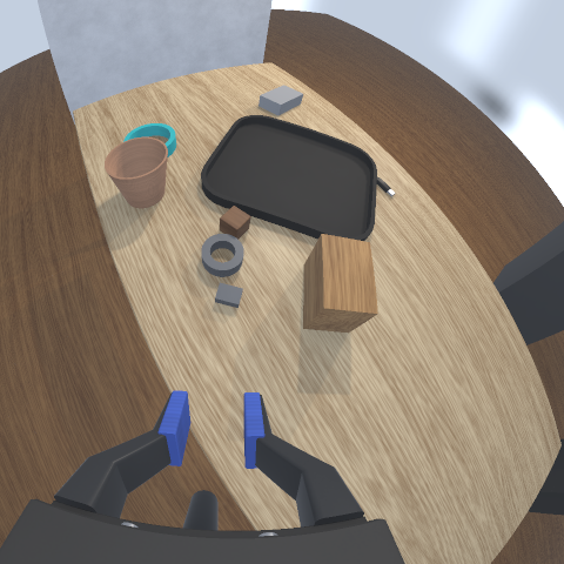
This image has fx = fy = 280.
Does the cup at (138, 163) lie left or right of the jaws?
left

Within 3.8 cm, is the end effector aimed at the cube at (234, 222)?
No.

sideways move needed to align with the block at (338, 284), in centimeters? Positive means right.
11.5

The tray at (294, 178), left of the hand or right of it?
right

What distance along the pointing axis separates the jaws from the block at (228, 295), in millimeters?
219

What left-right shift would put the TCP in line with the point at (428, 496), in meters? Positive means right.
0.265

